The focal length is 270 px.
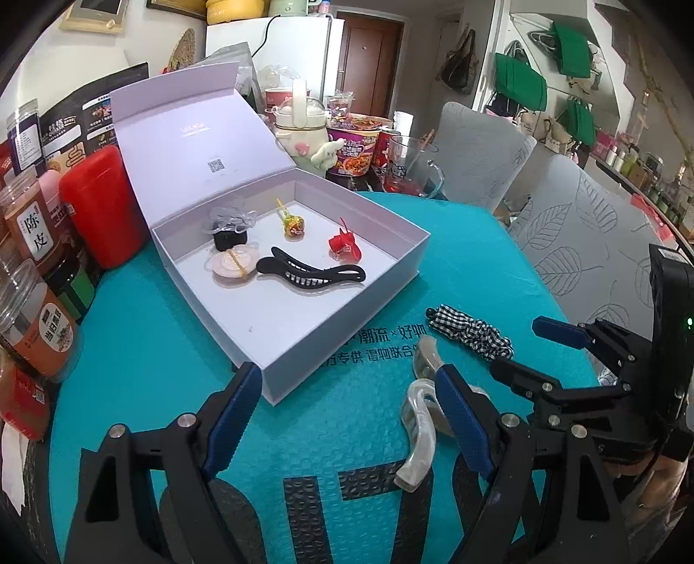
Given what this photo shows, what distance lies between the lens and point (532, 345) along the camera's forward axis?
250 millimetres

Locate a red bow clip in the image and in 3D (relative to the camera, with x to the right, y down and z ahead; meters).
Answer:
(343, 247), at (-0.002, -0.052, 0.298)

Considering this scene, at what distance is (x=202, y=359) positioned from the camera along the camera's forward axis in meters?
0.204

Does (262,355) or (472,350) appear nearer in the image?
(262,355)

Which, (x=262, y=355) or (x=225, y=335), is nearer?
(x=225, y=335)

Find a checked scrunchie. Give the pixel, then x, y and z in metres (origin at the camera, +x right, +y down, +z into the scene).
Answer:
(474, 331), at (0.125, 0.037, 0.235)

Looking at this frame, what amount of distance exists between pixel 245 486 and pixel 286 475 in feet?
0.103

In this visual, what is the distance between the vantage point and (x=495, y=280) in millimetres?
314

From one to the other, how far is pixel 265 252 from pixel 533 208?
1.702 ft

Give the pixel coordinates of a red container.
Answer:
(104,209)

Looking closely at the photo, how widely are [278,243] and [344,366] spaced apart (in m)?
0.176

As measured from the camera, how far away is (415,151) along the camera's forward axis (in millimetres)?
369

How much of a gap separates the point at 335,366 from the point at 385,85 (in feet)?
13.265

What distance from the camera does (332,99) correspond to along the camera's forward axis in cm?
64.4

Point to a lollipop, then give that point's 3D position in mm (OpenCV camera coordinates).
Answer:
(295, 225), at (-61, -82, 312)

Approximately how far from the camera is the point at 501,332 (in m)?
0.261

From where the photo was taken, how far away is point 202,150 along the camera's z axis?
0.280 meters

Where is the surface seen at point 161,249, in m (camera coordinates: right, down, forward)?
(-0.190, -0.045, 0.225)

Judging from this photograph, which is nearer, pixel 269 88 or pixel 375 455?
pixel 375 455

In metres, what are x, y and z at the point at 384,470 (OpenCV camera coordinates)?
(0.028, 0.128, 0.161)

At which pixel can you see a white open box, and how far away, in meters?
(347,313), 0.203 meters

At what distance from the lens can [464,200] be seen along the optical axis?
693 millimetres

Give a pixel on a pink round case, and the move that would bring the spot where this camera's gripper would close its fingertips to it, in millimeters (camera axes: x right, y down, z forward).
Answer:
[234,266], offset (-117, -63, 131)
